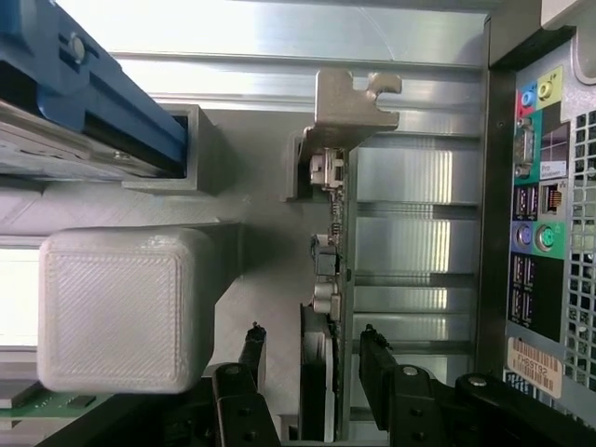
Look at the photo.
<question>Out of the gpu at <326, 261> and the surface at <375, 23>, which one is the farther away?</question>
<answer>surface at <375, 23></answer>
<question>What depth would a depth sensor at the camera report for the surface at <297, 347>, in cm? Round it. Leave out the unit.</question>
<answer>21</answer>
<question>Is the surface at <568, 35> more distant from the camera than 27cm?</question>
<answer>no</answer>
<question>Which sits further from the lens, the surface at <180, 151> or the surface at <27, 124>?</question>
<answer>surface at <180, 151></answer>
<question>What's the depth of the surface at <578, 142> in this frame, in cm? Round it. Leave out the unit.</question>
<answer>15</answer>
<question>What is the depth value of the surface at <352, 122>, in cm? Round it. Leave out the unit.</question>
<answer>8</answer>
